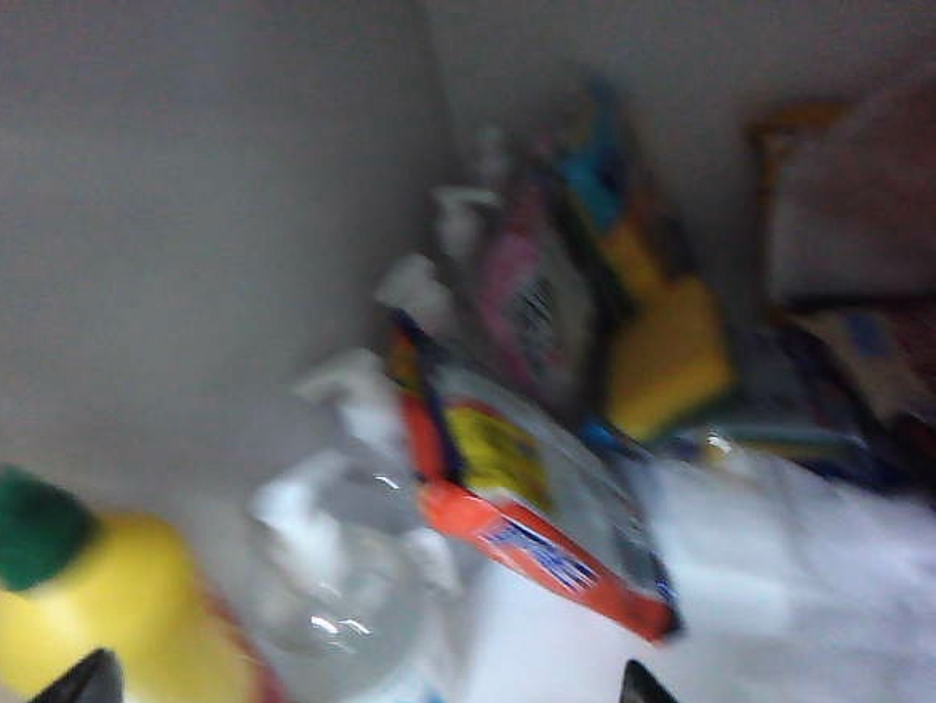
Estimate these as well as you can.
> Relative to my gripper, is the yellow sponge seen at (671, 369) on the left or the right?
Right
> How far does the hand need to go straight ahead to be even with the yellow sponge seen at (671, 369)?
31.7 cm
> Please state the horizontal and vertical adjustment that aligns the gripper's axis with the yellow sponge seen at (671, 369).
Right by 14.5 cm and down by 13.9 cm
